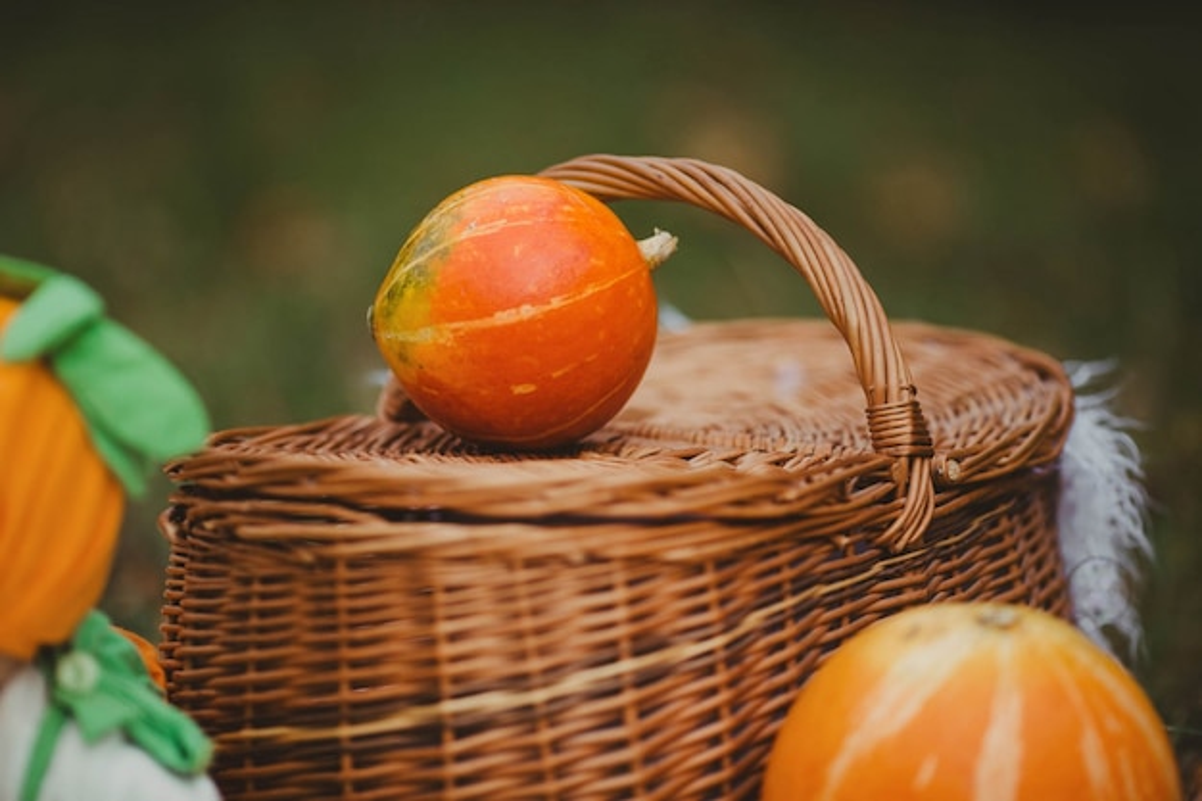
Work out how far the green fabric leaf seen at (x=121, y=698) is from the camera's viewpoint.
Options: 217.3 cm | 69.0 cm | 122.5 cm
69.0 cm
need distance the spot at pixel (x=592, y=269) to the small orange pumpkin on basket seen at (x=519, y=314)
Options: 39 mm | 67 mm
39 mm
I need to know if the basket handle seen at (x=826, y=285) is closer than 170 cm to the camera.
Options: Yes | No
Yes
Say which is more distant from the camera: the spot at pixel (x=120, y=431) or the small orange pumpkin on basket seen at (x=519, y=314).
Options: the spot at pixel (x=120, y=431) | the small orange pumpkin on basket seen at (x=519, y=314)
the small orange pumpkin on basket seen at (x=519, y=314)
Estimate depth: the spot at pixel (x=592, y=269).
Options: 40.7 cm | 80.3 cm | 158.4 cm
80.3 cm
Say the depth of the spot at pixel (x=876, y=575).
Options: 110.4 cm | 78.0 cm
78.0 cm
